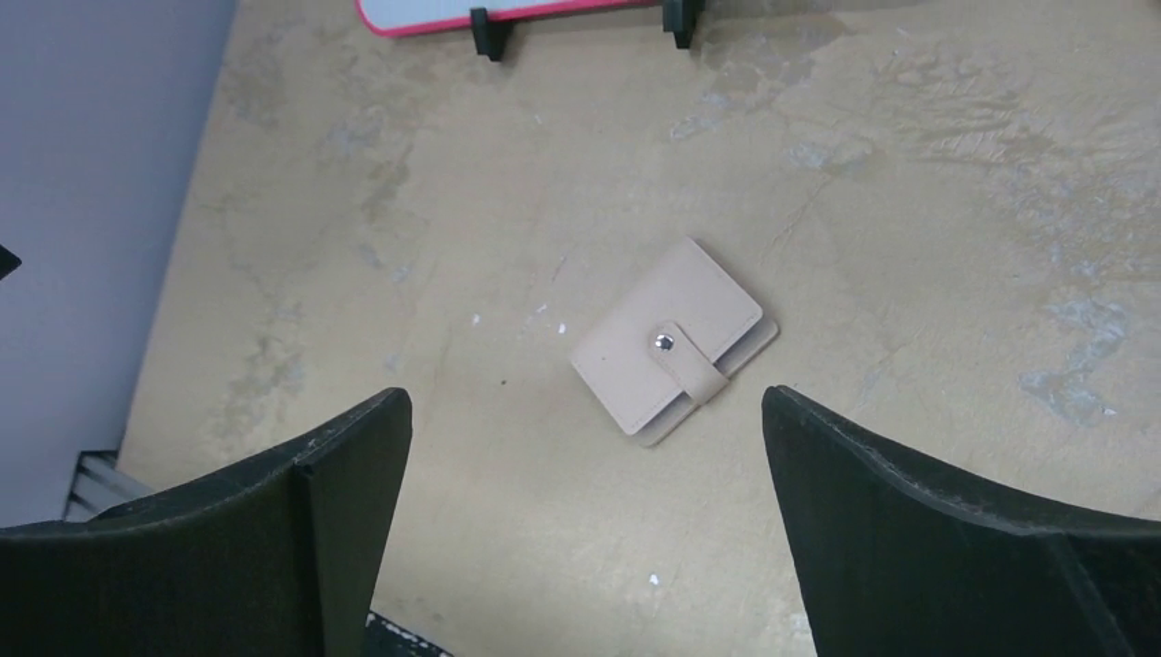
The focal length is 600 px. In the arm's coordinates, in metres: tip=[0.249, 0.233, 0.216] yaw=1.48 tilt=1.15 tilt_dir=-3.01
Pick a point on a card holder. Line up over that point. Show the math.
Card holder: at (659, 356)
Spot straight below the gripper: (752, 434)
Error right in the picture ≈ -0.048 m
Error up in the picture ≈ 0.045 m
Picture right, in the arm's axes = (cos(yaw), sin(yaw)) = (cos(1.48), sin(1.48)) = (0.091, 0.996)
Picture up, in the arm's axes = (-sin(yaw), cos(yaw)) = (-0.996, 0.091)
Move = error right × picture right + error up × picture up = -0.048 × (0.091, 0.996) + 0.045 × (-0.996, 0.091) = (-0.049, -0.044) m
New position = tip + move = (0.249, 0.233) + (-0.049, -0.044) = (0.200, 0.189) m
Length of the move = √((-0.049)² + (-0.044)²) = 0.066 m
Lined up to begin with (within 0.02 m)? 0.066 ≥ 0.02, so no
